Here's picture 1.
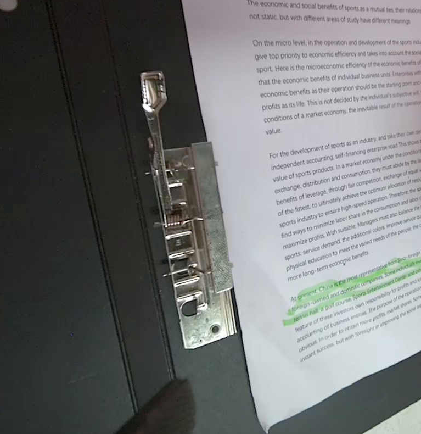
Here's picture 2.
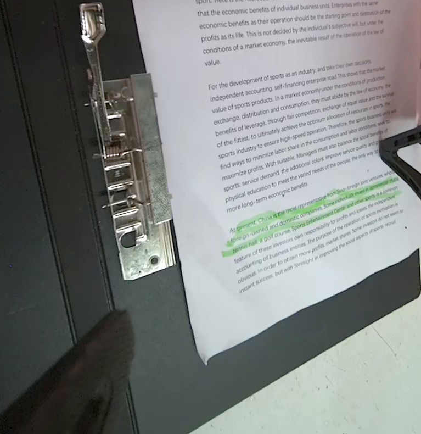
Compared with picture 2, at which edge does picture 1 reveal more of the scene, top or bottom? top
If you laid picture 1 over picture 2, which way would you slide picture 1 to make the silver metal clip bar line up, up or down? up
